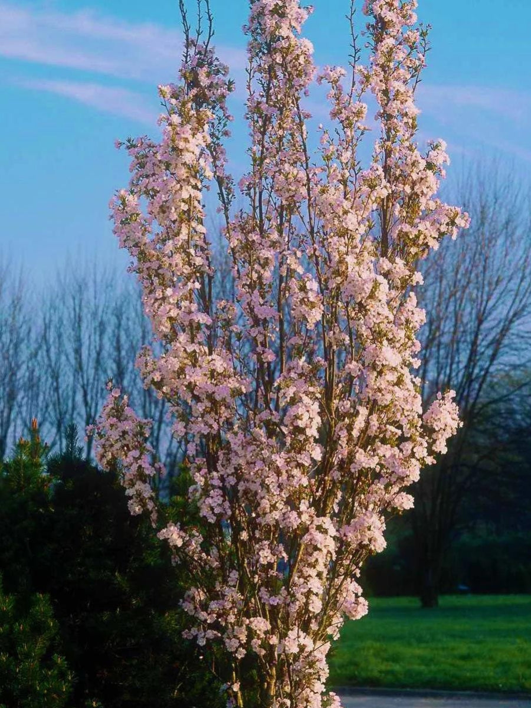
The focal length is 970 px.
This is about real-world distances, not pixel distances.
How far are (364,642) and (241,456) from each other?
10.7 metres

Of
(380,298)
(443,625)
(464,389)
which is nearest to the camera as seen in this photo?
(380,298)

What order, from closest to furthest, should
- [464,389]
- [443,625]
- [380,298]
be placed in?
[380,298] < [443,625] < [464,389]

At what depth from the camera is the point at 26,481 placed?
704 cm

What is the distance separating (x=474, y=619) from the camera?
67.7 ft

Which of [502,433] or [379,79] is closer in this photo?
[379,79]

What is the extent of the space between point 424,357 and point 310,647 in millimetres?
19740

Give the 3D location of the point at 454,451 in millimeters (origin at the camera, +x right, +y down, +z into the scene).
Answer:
(5150, 2668, 26469)

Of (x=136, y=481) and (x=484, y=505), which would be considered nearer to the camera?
(x=136, y=481)

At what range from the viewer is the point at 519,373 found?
29.8 m

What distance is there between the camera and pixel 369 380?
19.3ft

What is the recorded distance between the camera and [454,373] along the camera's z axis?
26219mm

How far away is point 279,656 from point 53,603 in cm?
160

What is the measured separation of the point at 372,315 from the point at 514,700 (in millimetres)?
6883

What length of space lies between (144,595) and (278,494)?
140 cm

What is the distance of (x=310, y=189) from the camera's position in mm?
6426

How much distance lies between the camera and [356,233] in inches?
240

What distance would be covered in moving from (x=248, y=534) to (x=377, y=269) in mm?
1896

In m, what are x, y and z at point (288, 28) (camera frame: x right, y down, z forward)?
(0.15, -2.18, 6.48)

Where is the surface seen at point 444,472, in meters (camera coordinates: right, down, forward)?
(4.79, 3.18, 25.92)

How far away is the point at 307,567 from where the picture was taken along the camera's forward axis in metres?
5.90

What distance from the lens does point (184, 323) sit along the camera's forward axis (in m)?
5.95
